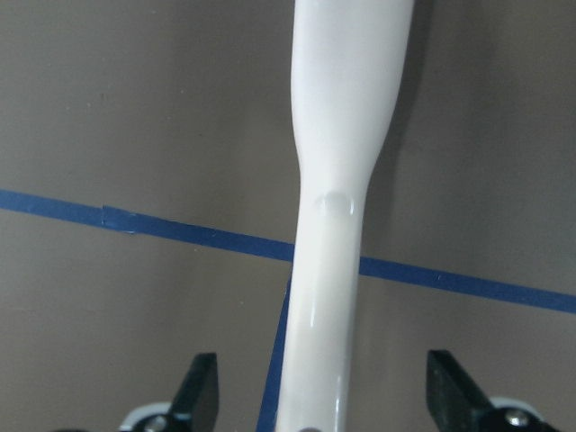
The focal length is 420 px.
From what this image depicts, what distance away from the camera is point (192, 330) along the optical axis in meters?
0.218

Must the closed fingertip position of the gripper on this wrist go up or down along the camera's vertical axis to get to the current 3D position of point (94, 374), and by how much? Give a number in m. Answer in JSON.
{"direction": "down", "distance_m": 0.028}

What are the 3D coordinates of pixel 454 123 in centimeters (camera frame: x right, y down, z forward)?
(7.4, -4.1, 19.3)

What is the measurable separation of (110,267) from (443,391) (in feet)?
0.532

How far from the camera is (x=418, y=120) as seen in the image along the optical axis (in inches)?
7.57

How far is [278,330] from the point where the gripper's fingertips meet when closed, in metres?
0.061

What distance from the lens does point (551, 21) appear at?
0.182 metres

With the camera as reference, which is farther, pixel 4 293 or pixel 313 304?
pixel 4 293

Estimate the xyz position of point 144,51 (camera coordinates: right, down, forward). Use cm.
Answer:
(-6.6, -7.1, 18.4)

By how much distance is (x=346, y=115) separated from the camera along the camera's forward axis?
0.452ft

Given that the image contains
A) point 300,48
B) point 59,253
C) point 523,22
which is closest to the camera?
point 300,48

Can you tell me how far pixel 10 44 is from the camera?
182mm

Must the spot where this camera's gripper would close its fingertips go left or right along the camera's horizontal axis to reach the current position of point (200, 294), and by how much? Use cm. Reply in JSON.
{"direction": "left", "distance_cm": 5.8}

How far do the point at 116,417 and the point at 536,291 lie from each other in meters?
0.237

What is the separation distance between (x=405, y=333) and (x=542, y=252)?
8.0cm

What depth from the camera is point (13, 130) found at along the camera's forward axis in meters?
0.192

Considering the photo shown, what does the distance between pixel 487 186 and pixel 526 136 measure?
0.094 feet

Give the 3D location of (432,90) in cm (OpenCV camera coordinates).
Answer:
(6.3, -5.6, 18.9)

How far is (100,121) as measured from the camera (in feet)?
0.627

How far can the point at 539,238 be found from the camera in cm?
20.7

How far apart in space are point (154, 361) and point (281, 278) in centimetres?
8.3

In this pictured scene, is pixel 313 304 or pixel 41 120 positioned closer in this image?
pixel 313 304

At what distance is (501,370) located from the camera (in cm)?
22.6

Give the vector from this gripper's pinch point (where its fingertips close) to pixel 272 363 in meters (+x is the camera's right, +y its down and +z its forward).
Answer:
(-0.022, 0.020, 0.063)

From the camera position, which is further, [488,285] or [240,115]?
[488,285]

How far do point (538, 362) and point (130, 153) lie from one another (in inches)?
9.39

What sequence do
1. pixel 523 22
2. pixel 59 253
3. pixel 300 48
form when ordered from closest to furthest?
pixel 300 48 < pixel 523 22 < pixel 59 253
